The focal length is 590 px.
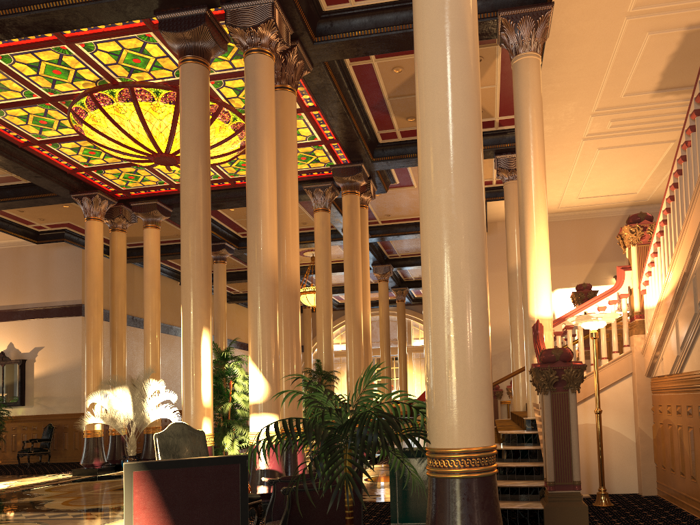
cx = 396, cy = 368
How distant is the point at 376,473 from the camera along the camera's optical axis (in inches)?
403

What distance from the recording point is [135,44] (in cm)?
803

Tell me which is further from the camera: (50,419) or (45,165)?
(50,419)

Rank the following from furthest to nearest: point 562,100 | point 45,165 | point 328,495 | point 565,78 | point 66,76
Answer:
point 45,165 > point 562,100 > point 565,78 > point 66,76 > point 328,495

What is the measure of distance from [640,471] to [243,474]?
5.08 m

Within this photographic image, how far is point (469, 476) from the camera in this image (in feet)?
9.55

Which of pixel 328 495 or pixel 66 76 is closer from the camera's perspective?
pixel 328 495

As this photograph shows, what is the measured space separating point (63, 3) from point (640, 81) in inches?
332

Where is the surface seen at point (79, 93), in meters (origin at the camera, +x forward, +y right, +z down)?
(9.16, -4.95, -4.23)

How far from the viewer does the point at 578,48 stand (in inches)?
348

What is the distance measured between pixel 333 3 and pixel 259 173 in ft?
8.24

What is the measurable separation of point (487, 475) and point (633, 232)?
5.05 metres

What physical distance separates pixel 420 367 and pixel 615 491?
21.6 metres

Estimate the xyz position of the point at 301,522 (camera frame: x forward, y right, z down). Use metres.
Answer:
(4.05, -0.64, 1.05)

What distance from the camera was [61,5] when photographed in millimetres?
6851

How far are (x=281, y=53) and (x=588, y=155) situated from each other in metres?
7.57

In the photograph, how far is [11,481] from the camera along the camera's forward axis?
11.6 meters

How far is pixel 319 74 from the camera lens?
846cm

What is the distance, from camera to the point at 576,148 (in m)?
12.4

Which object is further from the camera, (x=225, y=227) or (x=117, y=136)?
(x=225, y=227)

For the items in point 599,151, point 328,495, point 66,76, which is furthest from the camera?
point 599,151

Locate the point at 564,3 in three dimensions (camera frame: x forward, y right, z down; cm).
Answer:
(781, 214, -479)

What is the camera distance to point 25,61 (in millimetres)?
8324
